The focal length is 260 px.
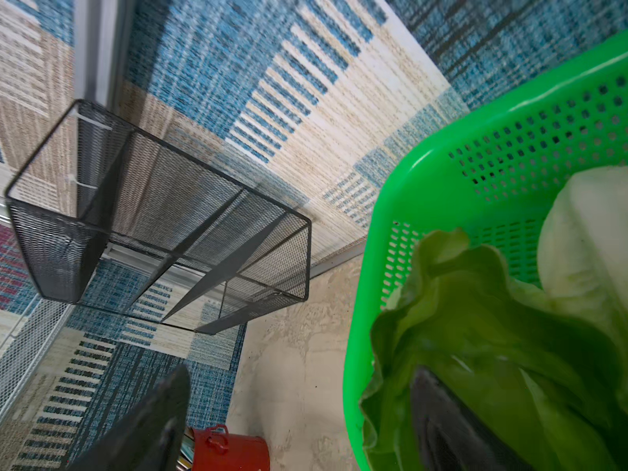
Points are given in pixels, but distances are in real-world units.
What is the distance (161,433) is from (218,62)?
0.949 feet

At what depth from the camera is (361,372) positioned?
0.711 feet

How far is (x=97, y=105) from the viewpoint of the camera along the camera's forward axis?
25.9cm

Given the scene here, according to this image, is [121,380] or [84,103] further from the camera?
[121,380]

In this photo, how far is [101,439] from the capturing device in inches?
2.40

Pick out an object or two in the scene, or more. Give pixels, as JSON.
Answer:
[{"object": "chinese cabbages", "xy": [499, 325]}]

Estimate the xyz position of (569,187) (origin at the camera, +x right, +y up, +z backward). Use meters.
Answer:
(0.154, 0.027, -0.168)

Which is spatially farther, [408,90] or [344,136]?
[344,136]

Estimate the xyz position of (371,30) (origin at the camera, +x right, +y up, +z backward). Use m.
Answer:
(0.049, 0.165, -0.230)

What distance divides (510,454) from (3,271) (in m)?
0.740

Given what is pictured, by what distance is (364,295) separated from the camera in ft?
0.801

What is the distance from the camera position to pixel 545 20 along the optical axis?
0.214 metres

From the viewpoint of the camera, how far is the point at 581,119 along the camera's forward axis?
19.2cm

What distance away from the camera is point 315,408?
365 millimetres

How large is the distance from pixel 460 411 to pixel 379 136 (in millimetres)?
278

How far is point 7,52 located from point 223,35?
0.239m

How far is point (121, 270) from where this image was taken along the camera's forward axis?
1.911 ft
